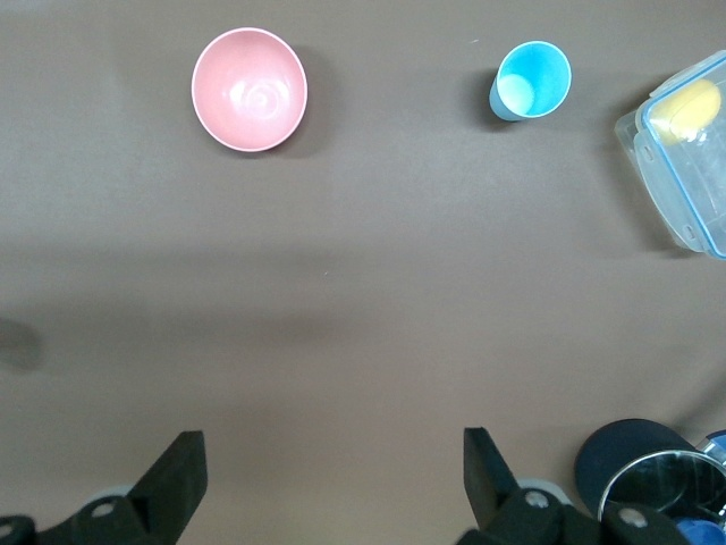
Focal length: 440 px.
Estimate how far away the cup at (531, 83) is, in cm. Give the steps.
Physical size ≈ 8.3 cm
Edges: (498, 70), (565, 96)
Size in the image = √((565 − 498)² + (96 − 70)²) = 72 px
Distance from the camera = focal length × physical size ÷ size in the image = 440 × 8.3 ÷ 72 = 50.7 cm
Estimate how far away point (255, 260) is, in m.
0.585
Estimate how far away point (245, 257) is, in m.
0.585
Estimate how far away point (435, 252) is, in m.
0.570
